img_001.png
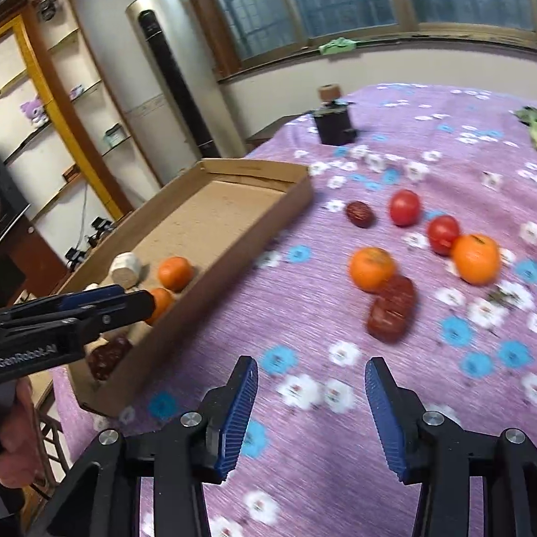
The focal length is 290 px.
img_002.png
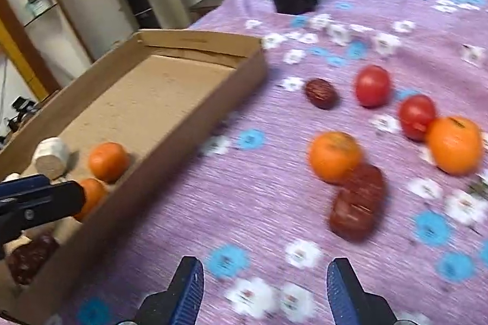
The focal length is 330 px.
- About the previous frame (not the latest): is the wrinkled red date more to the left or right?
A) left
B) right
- B
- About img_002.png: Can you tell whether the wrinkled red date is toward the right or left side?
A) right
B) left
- A
